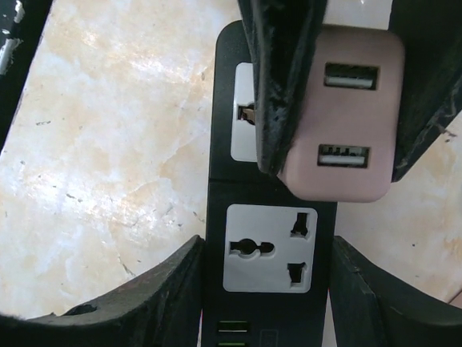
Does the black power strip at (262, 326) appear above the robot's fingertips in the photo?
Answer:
No.
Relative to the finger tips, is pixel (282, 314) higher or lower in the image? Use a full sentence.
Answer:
In the image, pixel (282, 314) appears lower than the finger tips.
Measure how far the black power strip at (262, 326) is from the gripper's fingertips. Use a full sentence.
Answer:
The black power strip sits 3.4 cm from the gripper's fingertips.
